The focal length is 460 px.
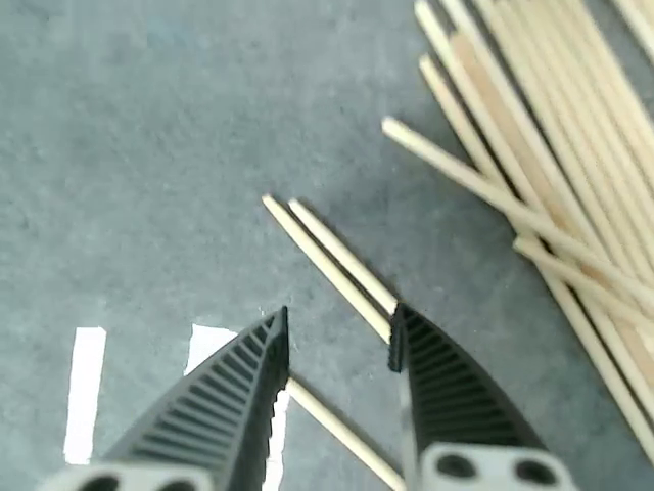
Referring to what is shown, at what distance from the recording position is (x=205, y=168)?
192mm

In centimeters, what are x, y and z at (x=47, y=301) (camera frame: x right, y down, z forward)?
(-11.9, 2.4, 20.0)

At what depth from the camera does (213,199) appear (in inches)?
7.58

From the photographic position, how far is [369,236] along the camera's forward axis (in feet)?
0.621

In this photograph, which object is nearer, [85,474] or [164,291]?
[85,474]

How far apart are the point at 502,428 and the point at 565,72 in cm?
15.2

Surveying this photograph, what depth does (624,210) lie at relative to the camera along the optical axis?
0.593 ft

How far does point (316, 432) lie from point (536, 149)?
0.145 metres

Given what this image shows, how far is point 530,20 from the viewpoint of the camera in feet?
0.588

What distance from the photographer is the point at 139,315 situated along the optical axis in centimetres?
19.7

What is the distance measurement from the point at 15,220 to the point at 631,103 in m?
0.256

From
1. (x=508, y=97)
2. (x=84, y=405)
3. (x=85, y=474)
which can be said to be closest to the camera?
(x=85, y=474)

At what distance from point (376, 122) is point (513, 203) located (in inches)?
2.46

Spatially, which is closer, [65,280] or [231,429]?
[231,429]

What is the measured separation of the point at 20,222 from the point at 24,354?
5.7 centimetres

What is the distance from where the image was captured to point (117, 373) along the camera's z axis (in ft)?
0.654

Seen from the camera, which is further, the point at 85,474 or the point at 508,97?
the point at 508,97

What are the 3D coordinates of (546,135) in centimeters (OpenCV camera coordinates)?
(8.7, -4.4, 18.3)

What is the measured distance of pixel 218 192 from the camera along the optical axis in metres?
0.192

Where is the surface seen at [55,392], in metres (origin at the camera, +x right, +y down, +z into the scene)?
(-0.117, 0.063, 0.201)

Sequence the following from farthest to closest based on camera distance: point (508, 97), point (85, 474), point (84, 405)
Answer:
point (84, 405), point (508, 97), point (85, 474)

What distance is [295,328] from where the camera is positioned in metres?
0.193
